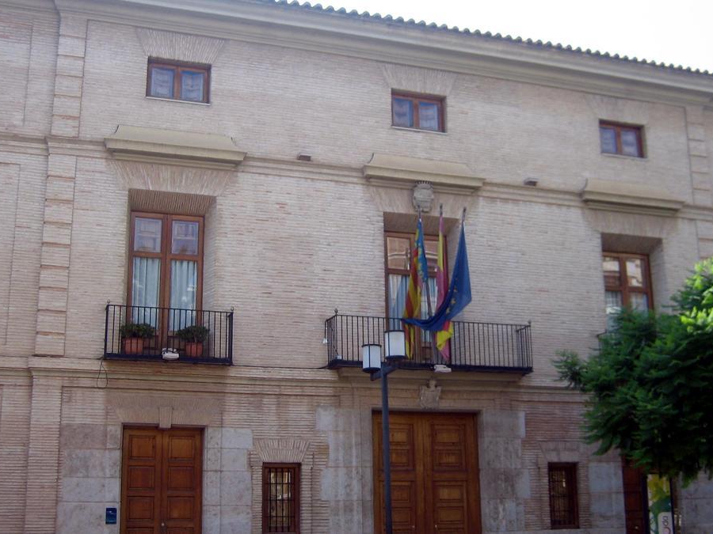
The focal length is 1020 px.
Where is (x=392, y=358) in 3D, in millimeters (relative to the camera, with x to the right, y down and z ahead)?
(498, 1270, 14079)

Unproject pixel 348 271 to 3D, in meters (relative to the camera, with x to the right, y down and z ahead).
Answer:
(-0.14, 0.08, 17.82)

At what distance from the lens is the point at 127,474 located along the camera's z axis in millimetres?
15947

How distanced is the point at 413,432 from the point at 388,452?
11.4 feet

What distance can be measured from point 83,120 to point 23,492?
6078 mm

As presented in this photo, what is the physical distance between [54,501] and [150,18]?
8.24 metres

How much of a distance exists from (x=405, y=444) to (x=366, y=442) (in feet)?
2.66

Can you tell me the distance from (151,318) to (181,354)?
896mm

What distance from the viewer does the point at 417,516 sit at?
17.2 metres

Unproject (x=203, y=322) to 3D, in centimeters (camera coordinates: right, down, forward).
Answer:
(-252, 92, 1688)

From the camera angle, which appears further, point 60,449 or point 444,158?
point 444,158

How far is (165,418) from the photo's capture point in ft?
53.1

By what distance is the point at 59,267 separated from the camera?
1628cm

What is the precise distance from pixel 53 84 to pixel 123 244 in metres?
2.95

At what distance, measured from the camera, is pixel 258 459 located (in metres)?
16.5

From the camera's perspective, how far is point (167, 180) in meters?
17.2

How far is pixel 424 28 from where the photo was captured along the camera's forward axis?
1898 cm

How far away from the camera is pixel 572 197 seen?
64.5 ft

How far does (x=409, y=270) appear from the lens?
1819 cm

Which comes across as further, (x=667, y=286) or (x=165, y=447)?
(x=667, y=286)
